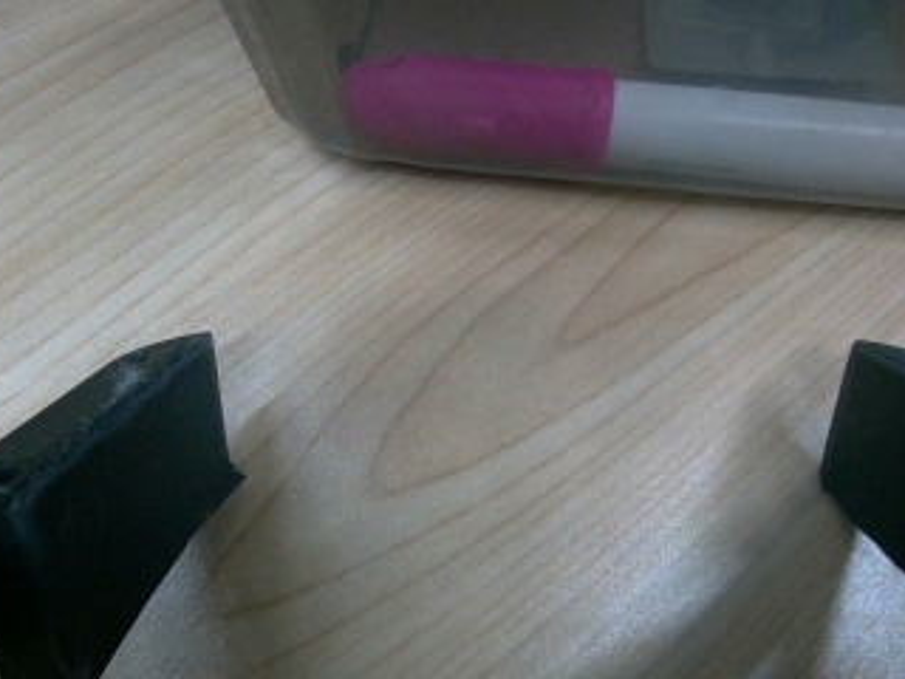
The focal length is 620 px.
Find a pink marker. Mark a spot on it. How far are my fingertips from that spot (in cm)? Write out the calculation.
Where the fingertips would meet: at (519, 380), depth ≈ 11.4 cm
Pink marker: at (434, 108), depth ≈ 10.5 cm
Ahead = object depth − fingertip depth = 10.5 − 11.4 = -0.9 cm
Right of the fingertips ≈ -1.5 cm
Down from the fingertips ≈ -4.7 cm
Total distance = √(ahead² + right² + down²) = √((-0.9)² + (-1.5)² + (-4.7)²) = 5.0 cm
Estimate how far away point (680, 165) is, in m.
0.11
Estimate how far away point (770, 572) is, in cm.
9.3
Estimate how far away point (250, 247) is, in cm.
11.5
